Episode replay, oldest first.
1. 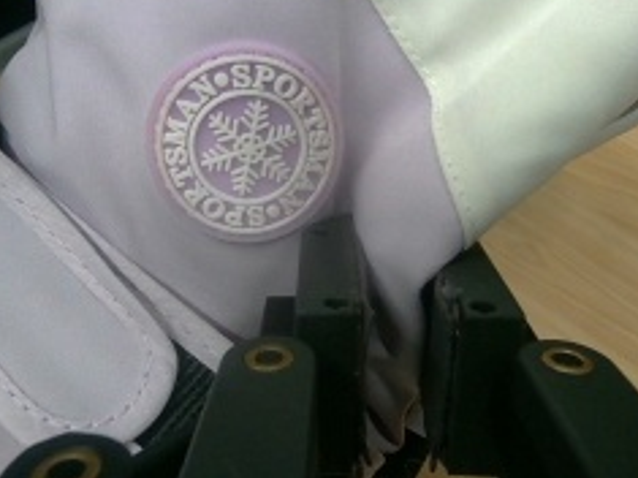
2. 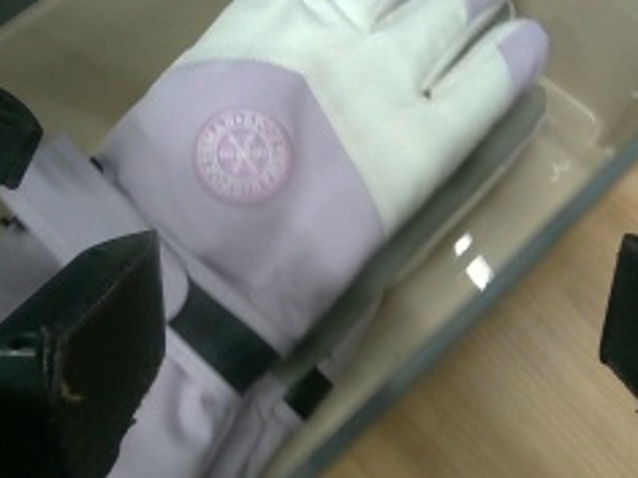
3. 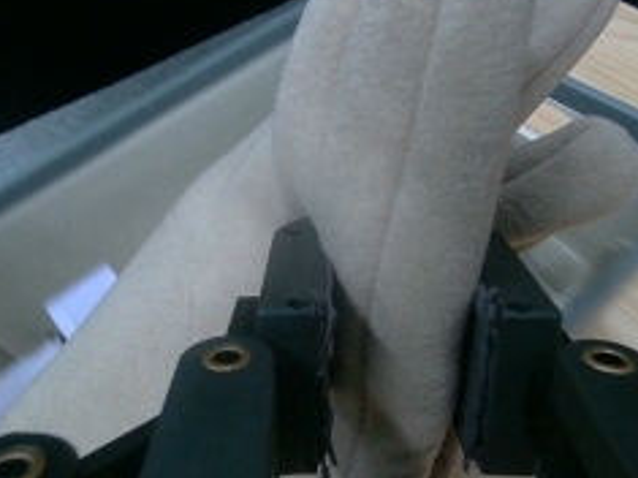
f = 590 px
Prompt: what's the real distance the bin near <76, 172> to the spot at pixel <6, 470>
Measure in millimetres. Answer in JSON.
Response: {"result_mm": 227}

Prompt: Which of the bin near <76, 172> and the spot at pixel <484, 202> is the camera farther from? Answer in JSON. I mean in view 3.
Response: {"result": "bin near <76, 172>"}

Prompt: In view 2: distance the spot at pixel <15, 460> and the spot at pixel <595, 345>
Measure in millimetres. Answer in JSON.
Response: {"result_mm": 205}

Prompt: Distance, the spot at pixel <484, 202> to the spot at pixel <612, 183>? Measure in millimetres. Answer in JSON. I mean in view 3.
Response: {"result_mm": 42}

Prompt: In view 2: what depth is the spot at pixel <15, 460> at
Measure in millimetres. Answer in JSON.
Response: {"result_mm": 66}

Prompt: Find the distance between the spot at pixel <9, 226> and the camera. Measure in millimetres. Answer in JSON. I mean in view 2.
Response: {"result_mm": 181}

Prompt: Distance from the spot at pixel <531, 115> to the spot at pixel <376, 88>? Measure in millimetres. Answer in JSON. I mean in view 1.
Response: {"result_mm": 24}

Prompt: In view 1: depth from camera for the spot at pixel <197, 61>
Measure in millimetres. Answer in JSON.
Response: {"result_mm": 85}

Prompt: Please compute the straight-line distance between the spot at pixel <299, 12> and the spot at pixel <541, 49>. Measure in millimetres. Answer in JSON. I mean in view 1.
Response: {"result_mm": 36}

